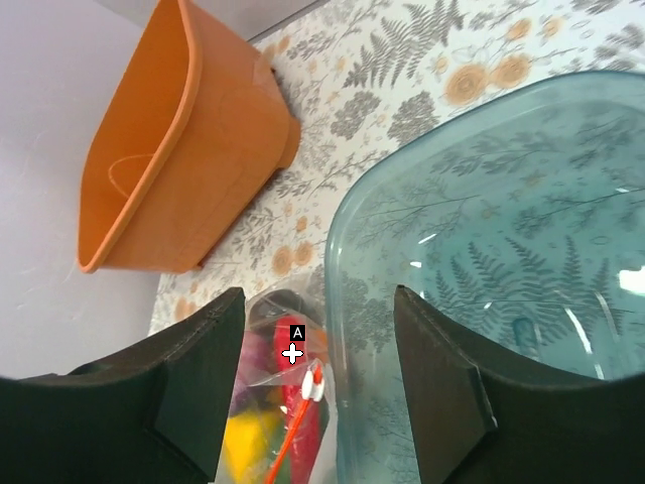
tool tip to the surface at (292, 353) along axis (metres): 0.06
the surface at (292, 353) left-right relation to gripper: left
